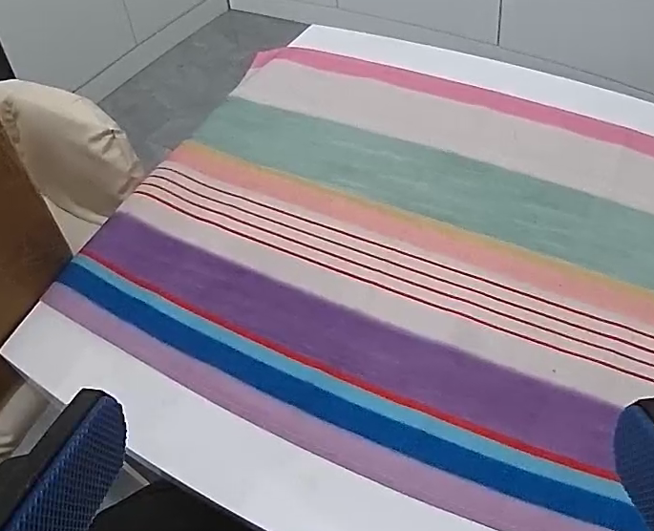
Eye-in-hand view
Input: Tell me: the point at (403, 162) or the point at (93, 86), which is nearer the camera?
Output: point at (403, 162)
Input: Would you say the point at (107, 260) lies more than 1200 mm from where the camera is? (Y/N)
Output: N
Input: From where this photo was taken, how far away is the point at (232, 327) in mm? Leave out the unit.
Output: 436
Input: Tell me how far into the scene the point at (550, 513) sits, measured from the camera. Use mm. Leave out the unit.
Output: 321
